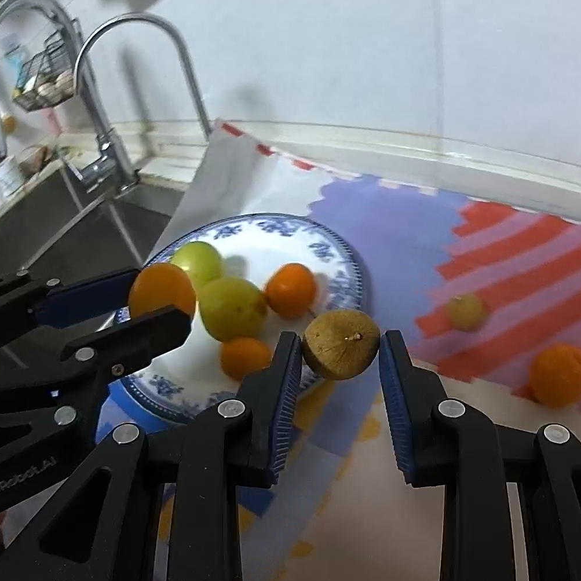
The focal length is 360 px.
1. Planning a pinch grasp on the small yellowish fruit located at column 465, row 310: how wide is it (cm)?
Best guess: 2.9 centimeters.
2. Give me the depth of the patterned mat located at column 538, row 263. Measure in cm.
That's 28.0 centimeters.
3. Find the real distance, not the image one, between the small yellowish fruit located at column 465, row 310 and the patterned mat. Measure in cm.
roughly 10.3 centimeters
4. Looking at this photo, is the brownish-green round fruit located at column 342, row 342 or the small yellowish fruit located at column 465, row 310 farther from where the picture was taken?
The small yellowish fruit, by depth.
